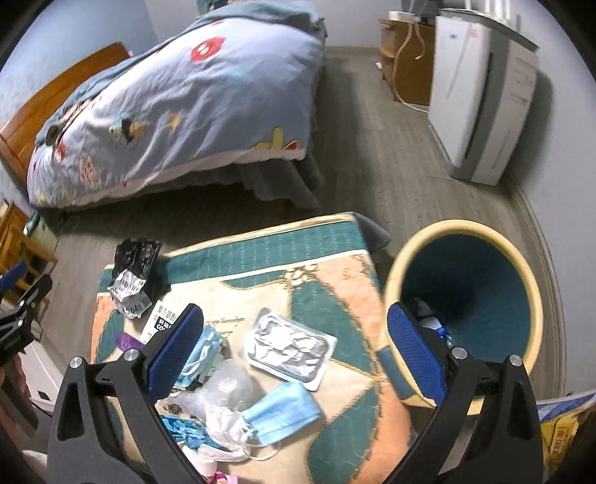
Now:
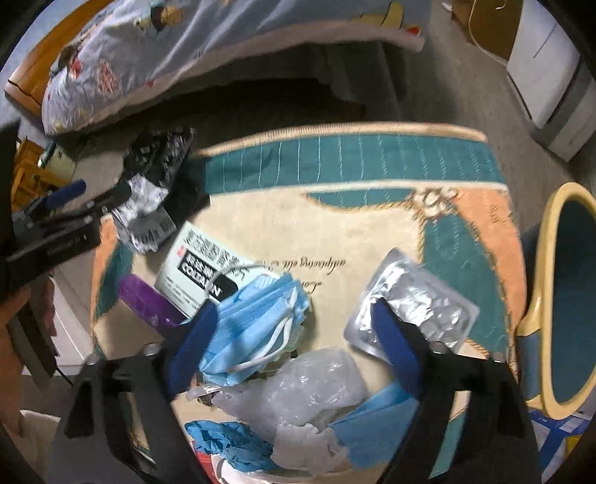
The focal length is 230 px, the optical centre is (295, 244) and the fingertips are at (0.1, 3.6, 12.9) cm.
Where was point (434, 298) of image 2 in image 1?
[292, 333]
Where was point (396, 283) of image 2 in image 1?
[266, 326]
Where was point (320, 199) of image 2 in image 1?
[231, 283]
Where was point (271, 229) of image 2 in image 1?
[205, 303]
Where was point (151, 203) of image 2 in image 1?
[136, 287]
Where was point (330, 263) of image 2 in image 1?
[236, 320]
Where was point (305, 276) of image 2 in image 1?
[223, 328]
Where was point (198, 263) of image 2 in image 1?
[165, 324]
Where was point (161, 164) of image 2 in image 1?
[140, 263]
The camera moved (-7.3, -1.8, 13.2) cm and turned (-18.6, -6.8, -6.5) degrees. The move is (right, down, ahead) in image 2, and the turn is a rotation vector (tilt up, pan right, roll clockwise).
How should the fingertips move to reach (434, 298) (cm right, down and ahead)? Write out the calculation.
In image 1: (292, 333)
Lens distortion: too large to triangulate
Depth ≈ 13.1 cm
Right of the camera ≈ 9.4 cm
Down from the camera ≈ 3.6 cm
Offset = (right, down, depth) − fingertips = (9.4, 3.6, 13.1) − (0.1, 3.6, 12.9) = (9.3, 0.0, 0.2) cm
Is that point where the fingertips would close? no
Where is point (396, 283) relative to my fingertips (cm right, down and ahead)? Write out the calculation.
In image 1: (266, 326)
Lens distortion: too large to triangulate
Depth ≈ 13.7 cm
Right of the camera ≈ 6.6 cm
Down from the camera ≈ 2.6 cm
Offset = (right, down, depth) − fingertips = (6.6, 2.6, 13.7) − (0.1, 3.6, 12.9) = (6.5, -1.0, 0.8) cm
Is that point where the fingertips would close? no
